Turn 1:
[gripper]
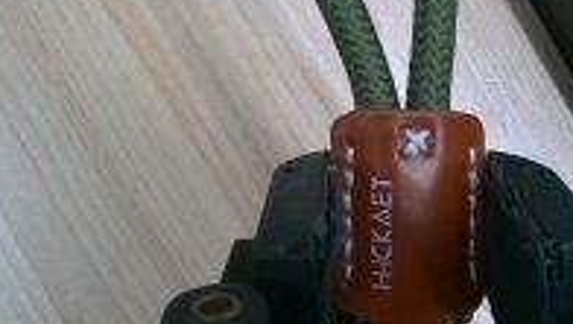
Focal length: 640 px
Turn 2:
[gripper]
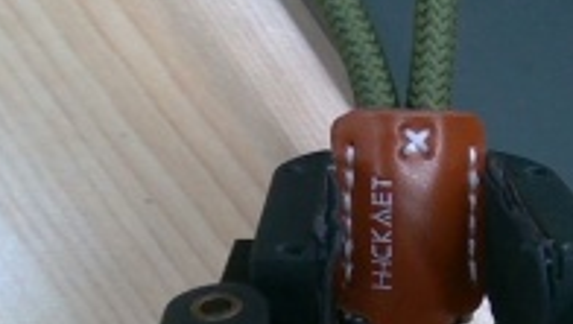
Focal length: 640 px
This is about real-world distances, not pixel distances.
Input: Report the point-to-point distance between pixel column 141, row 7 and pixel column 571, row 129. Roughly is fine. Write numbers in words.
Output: one hundred fifty-four millimetres
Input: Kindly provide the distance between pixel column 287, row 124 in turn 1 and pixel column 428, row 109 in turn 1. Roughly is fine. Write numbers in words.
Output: one hundred twenty-six millimetres
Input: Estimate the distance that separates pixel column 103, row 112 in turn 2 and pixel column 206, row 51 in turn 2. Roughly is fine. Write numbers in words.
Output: forty-one millimetres
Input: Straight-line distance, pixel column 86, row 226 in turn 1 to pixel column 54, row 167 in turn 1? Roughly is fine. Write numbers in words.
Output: twenty-two millimetres
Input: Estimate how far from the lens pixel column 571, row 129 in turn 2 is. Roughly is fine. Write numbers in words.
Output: two hundred nine millimetres
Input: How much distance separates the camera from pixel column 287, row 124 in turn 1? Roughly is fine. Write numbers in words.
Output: two hundred sixteen millimetres
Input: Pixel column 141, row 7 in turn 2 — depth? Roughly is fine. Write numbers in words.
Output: two hundred twenty-six millimetres
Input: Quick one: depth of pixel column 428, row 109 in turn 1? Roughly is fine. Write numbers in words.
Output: ninety-one millimetres
